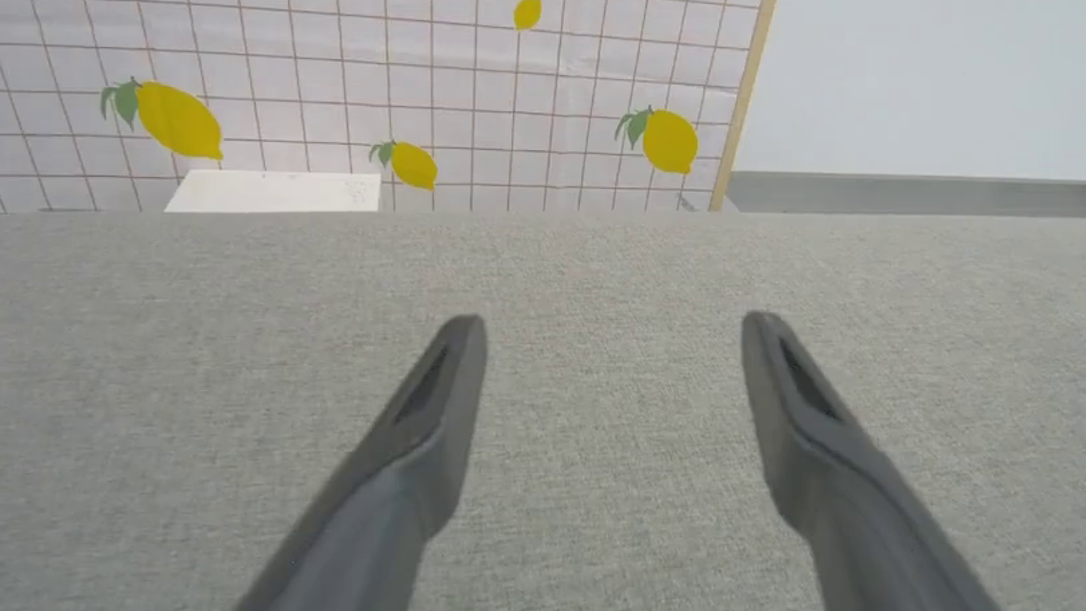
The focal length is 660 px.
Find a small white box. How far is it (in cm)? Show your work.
Position in the image: (272, 192)
Opposite edges: (174, 191), (380, 191)
Size in the image = 380 − 174 = 206 px
Real size ≈ 21.7 cm
Depth = focal length × real size / size in the image = 660 × 21.7 / 206 = 69.5 cm
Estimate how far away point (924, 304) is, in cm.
31.5
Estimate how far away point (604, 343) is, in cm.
25.7
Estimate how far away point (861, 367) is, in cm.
26.8
